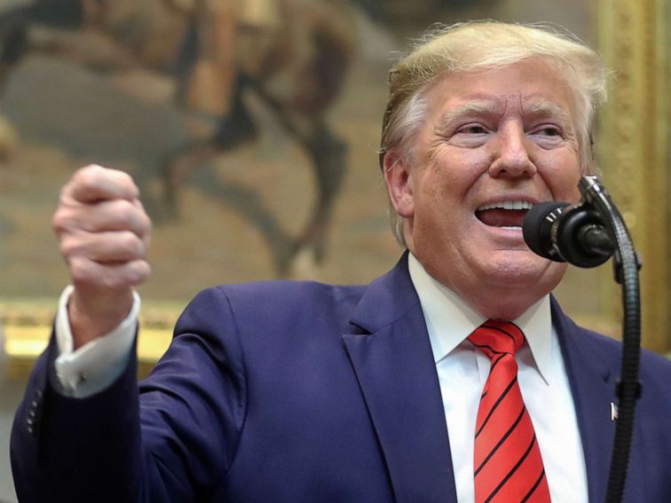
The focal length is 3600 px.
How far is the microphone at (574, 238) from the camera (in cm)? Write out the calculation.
Edges: (522, 234), (610, 234)
Actual span across the view ≈ 6.8 cm
Span in the image = 610 - 522 = 88 px
Depth = focal length × actual span / span in the image = 3600 × 6.8 / 88 = 278.2 cm
